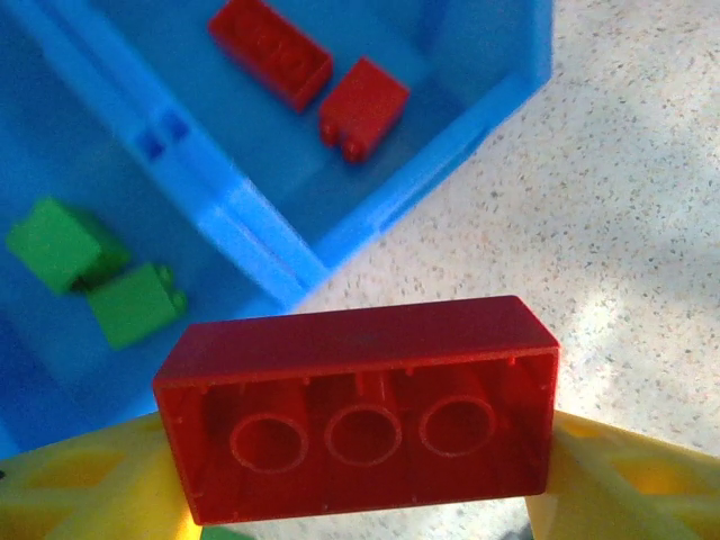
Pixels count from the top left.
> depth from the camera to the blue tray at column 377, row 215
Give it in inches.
7.8 inches
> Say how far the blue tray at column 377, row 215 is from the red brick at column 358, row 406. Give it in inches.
5.4 inches
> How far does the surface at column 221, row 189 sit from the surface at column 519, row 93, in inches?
5.8 inches
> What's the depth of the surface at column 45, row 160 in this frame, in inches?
9.7 inches
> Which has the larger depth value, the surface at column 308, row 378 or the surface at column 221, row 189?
The surface at column 221, row 189
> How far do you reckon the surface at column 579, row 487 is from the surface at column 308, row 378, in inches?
1.8 inches
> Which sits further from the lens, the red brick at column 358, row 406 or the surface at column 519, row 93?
The surface at column 519, row 93
